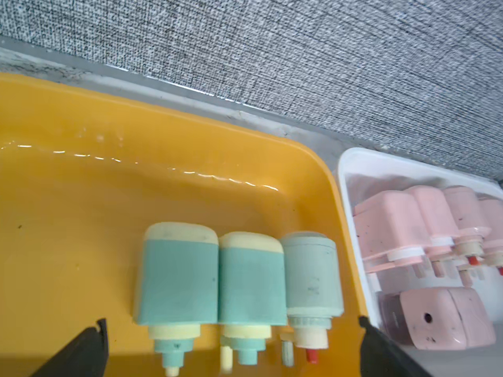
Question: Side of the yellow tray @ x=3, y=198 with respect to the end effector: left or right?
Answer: Left

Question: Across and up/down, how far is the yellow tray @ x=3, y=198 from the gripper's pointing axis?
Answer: 19.1 centimeters to the left, 2.1 centimeters down

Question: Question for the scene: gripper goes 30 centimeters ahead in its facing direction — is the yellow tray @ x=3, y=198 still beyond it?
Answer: No

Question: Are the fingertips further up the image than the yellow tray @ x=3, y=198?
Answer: No

